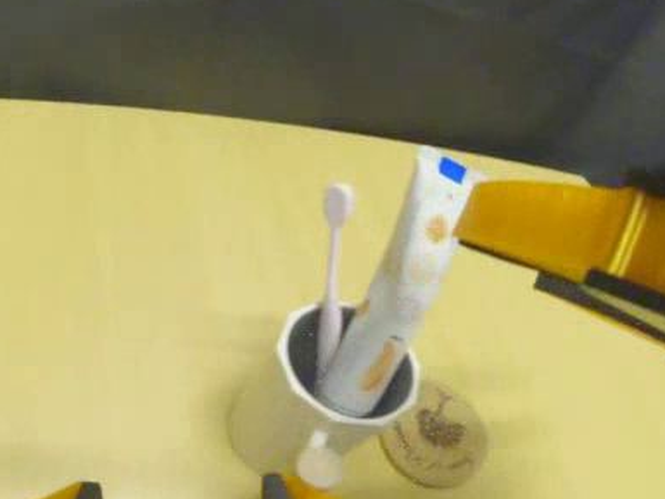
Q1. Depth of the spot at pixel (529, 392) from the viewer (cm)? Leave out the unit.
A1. 52.7

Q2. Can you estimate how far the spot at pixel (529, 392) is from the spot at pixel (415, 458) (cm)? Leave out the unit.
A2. 17.5

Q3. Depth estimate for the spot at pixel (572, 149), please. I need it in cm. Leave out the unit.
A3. 94.7

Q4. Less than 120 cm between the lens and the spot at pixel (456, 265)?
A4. yep

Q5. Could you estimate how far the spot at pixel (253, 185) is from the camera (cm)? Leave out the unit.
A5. 58.6

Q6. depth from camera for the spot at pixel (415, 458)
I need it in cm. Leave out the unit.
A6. 41.7

